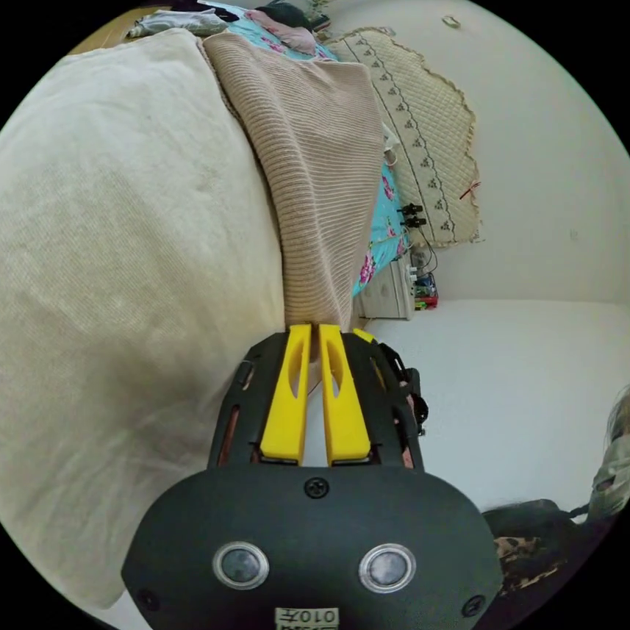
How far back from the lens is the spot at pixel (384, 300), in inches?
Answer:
approx. 77.6 in
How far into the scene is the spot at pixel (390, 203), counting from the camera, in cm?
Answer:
approx. 137.8 cm
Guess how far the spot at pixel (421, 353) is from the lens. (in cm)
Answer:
approx. 141.2 cm
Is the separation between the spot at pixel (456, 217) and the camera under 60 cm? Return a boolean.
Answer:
false
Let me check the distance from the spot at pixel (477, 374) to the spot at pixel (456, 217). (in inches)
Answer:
approx. 50.7 in
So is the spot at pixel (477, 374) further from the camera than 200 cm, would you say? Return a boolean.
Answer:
false
